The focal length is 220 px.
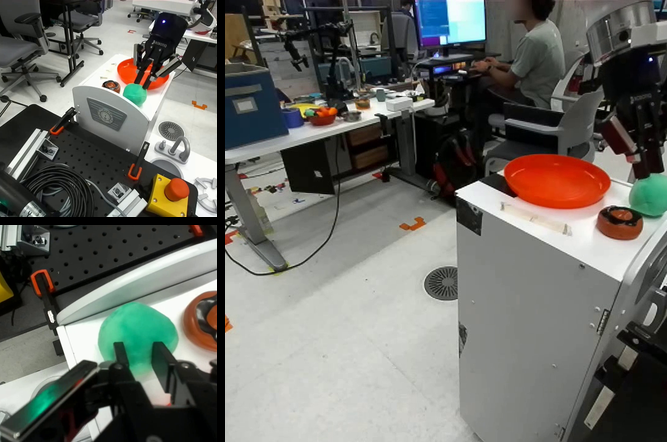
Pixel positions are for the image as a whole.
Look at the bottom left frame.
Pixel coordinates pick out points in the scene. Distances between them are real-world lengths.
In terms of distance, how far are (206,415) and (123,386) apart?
0.115ft

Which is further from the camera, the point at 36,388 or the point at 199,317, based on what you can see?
the point at 36,388

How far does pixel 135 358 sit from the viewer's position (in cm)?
16.7

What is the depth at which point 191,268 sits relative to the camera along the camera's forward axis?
0.21 meters

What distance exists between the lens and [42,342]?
3.584ft

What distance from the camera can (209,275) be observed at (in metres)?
0.24

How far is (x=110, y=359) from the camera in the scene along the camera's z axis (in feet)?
0.59

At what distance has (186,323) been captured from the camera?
8.51 inches

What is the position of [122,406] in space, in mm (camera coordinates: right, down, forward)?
(6, 30, 90)

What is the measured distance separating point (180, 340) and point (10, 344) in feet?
3.41

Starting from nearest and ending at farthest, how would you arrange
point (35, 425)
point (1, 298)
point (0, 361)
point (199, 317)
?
point (35, 425) < point (199, 317) < point (1, 298) < point (0, 361)

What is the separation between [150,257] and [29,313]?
216mm

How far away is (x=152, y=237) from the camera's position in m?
0.36

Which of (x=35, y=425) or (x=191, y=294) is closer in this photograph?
(x=35, y=425)

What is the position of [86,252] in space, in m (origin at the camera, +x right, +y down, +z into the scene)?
(-0.036, -0.132, 0.358)

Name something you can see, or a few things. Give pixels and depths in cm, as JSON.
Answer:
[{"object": "curved panel", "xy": [165, 274], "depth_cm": 20.4}, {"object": "green ball", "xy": [138, 321], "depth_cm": 17.2}]

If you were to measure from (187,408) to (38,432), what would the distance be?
6.4cm

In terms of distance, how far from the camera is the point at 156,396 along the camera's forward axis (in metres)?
0.22
